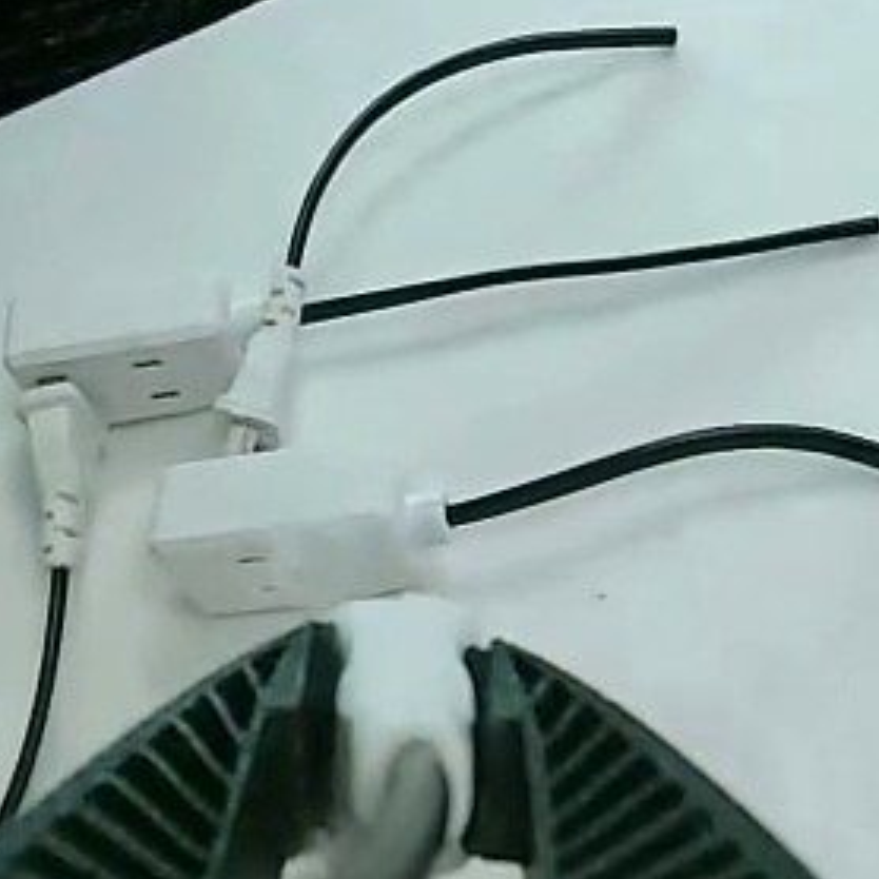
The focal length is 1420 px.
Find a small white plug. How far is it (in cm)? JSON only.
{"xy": [67, 434], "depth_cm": 30.1}
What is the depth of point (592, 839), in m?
0.103
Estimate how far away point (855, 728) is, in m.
0.244
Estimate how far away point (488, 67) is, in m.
0.357
